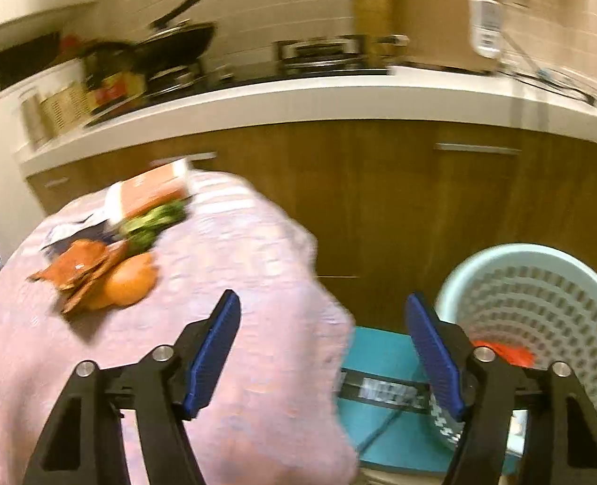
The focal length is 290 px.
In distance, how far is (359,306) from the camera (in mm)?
675

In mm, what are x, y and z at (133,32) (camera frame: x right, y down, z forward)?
(-684, -805, 777)

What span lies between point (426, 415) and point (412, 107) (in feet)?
1.571

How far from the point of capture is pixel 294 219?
0.536m

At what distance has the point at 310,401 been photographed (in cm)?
20.4

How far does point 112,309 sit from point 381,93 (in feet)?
1.372

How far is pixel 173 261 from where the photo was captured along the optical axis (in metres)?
0.290

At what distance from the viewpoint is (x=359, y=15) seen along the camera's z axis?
25.47 inches

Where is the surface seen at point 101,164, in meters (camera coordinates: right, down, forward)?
(-0.445, -0.163, 0.522)

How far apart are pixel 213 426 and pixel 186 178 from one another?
288mm

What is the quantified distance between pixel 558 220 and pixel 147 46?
98.4 centimetres

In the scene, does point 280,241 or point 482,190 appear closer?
point 280,241

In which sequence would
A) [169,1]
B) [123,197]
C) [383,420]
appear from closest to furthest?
[123,197] → [383,420] → [169,1]

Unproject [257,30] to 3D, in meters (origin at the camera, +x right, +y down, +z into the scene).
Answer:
(-0.156, -0.697, 0.767)

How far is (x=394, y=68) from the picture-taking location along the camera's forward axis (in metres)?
0.446

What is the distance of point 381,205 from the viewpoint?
18.87 inches

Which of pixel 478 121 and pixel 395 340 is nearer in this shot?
pixel 478 121

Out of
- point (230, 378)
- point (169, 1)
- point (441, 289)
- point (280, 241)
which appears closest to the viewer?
point (230, 378)

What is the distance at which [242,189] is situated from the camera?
37.8 centimetres

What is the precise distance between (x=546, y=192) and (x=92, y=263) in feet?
2.247

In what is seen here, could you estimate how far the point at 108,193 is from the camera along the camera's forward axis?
12.97 inches

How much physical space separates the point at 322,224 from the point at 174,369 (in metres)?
0.472
